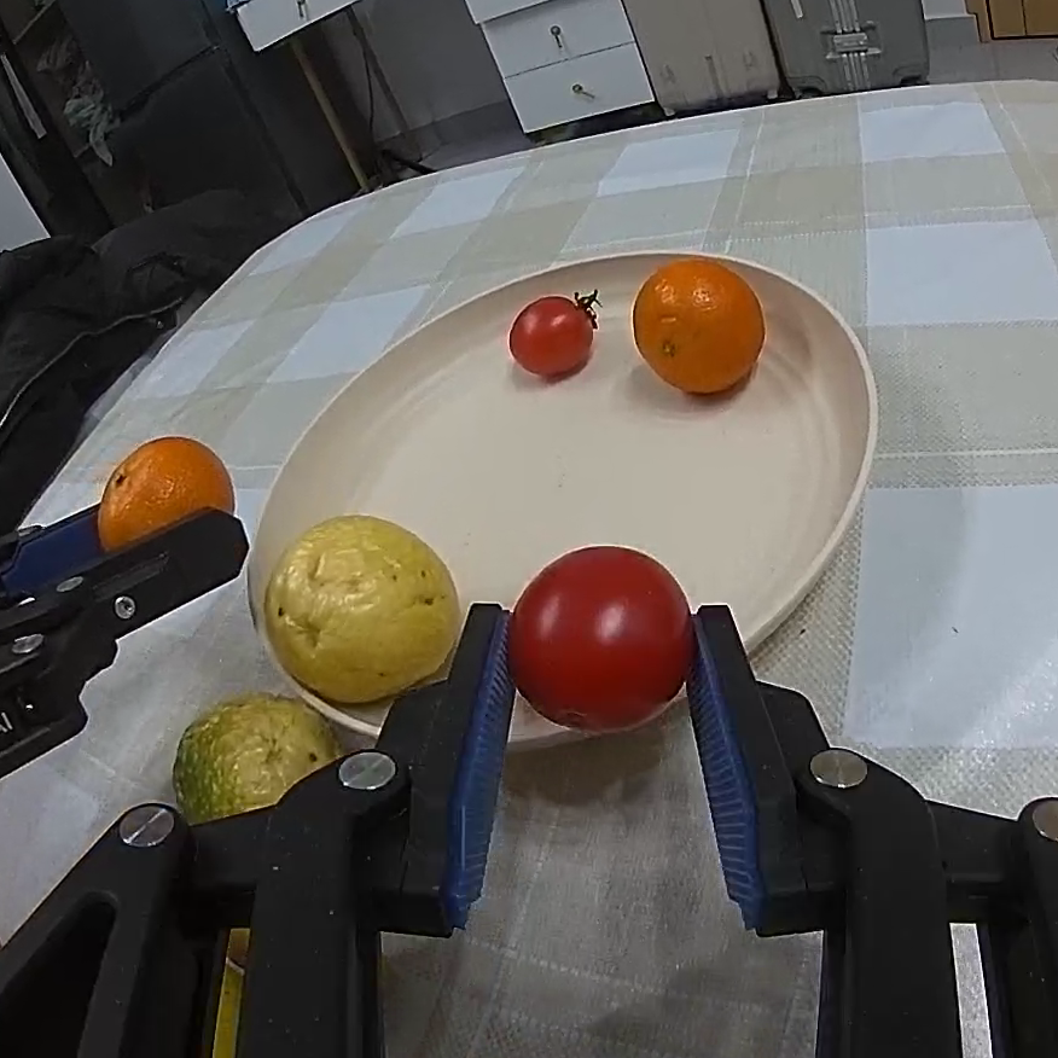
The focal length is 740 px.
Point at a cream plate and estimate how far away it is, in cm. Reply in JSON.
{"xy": [505, 468], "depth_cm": 24.8}
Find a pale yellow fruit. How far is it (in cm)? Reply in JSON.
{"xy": [365, 615], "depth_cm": 15.9}
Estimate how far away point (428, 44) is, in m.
2.098
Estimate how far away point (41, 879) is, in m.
0.171
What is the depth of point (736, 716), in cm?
8.6
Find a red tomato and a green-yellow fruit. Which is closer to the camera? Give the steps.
Red tomato: pixel (599, 631), depth ≈ 10.6 cm
Green-yellow fruit: pixel (250, 745), depth ≈ 14.3 cm
Depths: 10.6 < 14.3
Answer: red tomato
